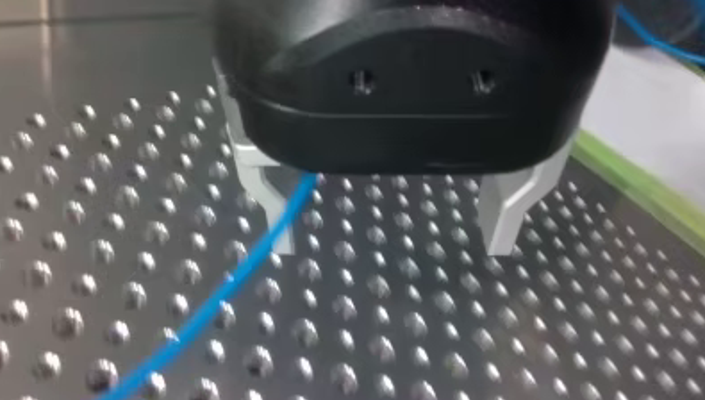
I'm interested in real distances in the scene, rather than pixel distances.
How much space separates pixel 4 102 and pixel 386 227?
162 millimetres

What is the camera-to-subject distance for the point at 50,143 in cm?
20.7

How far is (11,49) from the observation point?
24.1cm

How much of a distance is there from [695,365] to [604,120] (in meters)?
0.20

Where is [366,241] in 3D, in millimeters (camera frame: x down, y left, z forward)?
(18, -6, 227)

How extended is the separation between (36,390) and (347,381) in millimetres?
88

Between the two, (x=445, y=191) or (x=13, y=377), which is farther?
(x=445, y=191)

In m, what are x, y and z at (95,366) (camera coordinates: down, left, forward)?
(0.047, 0.072, 0.151)

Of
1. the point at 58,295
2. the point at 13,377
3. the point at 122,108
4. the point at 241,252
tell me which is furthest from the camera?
the point at 122,108

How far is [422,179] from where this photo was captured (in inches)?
10.85

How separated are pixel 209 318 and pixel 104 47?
163 millimetres

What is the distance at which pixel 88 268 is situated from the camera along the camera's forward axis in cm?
17.3

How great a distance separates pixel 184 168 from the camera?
22.2 cm

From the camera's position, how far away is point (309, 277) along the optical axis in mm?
202

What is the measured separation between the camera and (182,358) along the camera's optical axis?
0.16 metres

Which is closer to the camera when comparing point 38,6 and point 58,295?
point 58,295

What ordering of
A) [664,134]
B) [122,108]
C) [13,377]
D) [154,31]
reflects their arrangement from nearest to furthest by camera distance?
[13,377] → [122,108] → [154,31] → [664,134]

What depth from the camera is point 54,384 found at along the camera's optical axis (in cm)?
14.4

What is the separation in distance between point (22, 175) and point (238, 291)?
3.43 inches

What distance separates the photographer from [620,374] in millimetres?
220

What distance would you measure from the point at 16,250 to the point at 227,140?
10.0 centimetres

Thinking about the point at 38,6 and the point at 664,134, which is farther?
the point at 664,134

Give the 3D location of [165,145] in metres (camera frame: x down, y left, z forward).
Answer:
(-0.023, 0.079, 0.228)
